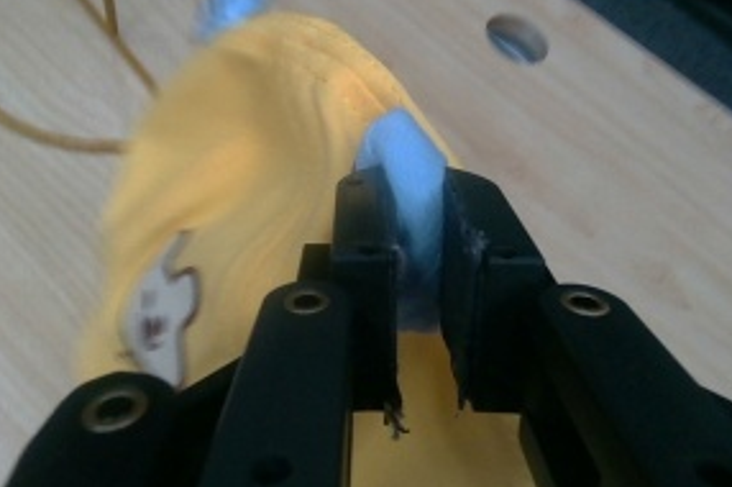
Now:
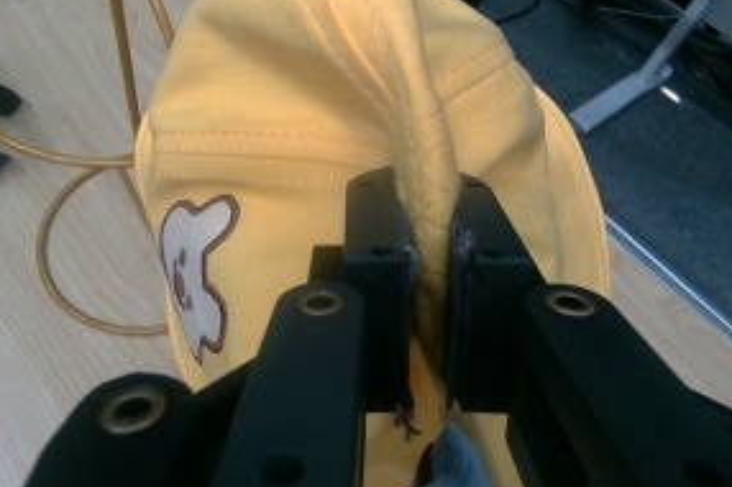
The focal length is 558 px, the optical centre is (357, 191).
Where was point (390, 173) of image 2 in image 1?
moved
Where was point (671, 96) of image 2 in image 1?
out of view
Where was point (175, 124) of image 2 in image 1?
moved
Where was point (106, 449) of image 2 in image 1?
on the gripper
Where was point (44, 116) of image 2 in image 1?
out of view
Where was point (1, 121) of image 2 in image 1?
out of view
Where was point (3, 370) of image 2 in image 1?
out of view
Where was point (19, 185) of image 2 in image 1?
out of view
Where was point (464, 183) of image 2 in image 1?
moved
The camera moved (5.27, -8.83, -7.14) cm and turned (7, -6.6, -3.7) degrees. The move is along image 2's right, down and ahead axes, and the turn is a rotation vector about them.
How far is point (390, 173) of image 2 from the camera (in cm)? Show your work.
Same point in image 1: it moved, so can't triangulate
Depth by eye ~ 11.1 cm
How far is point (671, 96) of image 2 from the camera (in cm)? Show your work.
Same point in image 1: out of view, so can't triangulate
Depth by eye ~ 166.6 cm
